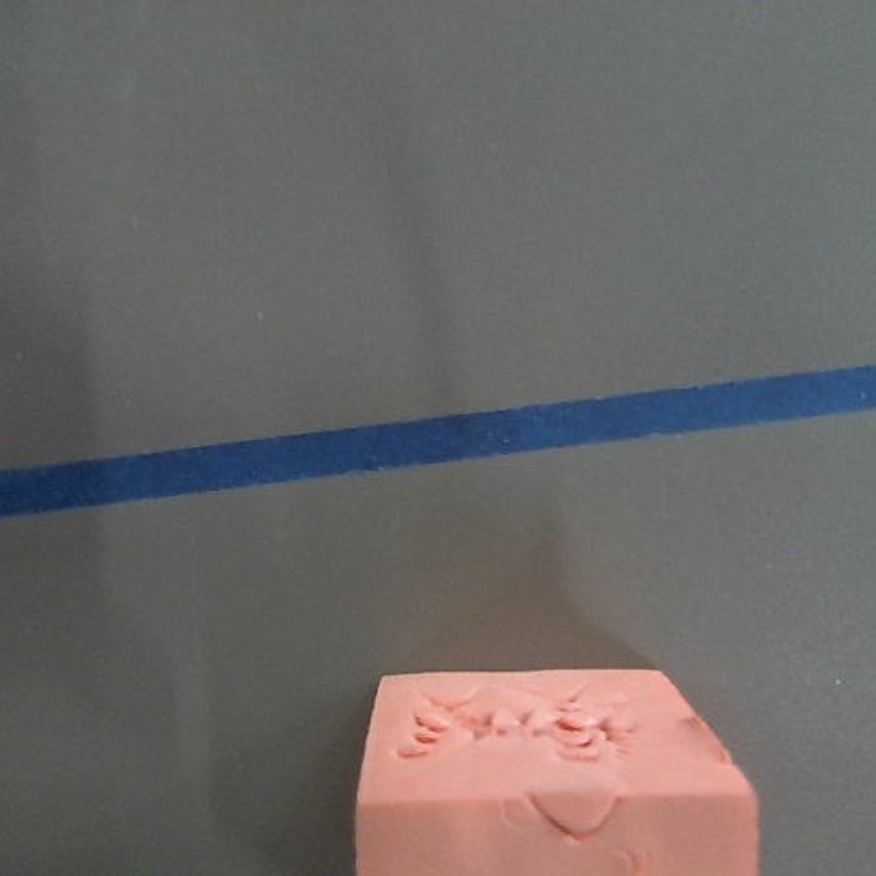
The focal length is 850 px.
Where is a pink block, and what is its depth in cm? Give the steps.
Position in the image: (559, 771)
Edges: (362, 772), (740, 772)
Size in the image = 740 - 362 = 378 px
Actual size: about 6.0 cm
Distance = focal length * actual size / size in the image = 850 * 6.0 / 378 = 13.5 cm
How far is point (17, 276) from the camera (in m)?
0.174
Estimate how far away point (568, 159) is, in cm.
17.9
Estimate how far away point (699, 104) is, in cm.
18.0
